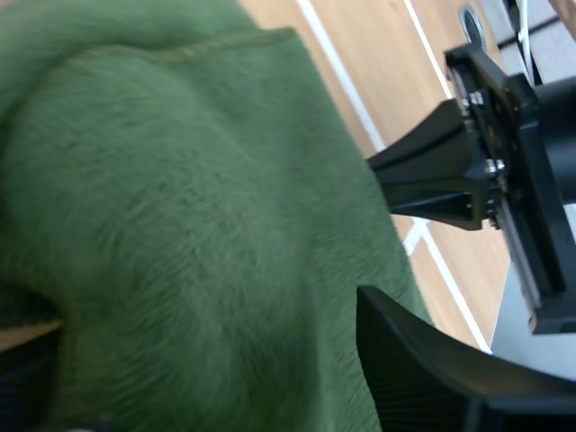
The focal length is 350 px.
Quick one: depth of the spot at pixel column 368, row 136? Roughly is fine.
~24 centimeters

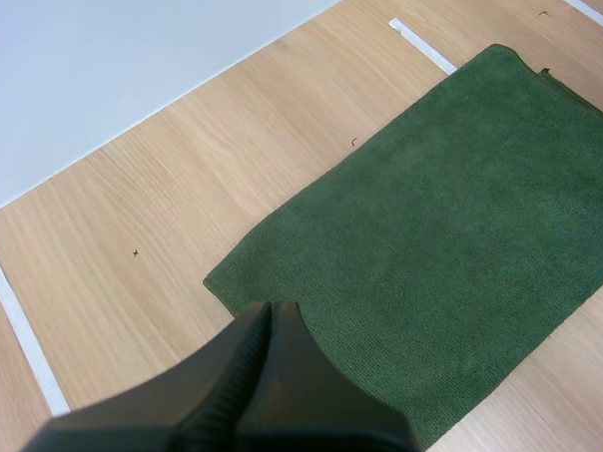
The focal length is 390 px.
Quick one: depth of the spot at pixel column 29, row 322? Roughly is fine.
~32 centimeters

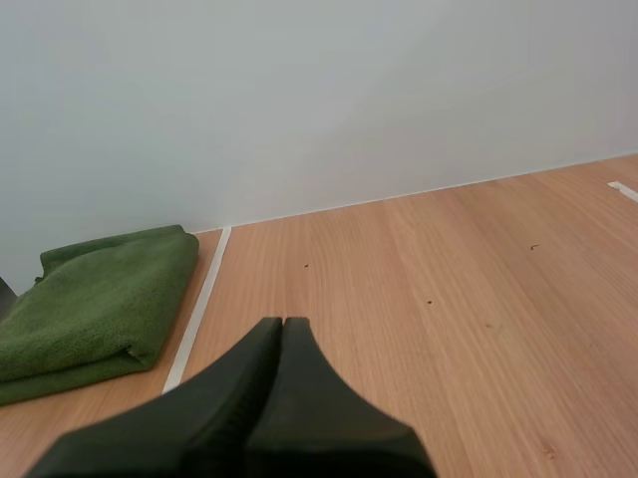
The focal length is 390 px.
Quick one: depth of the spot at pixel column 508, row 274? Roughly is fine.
~33 centimeters

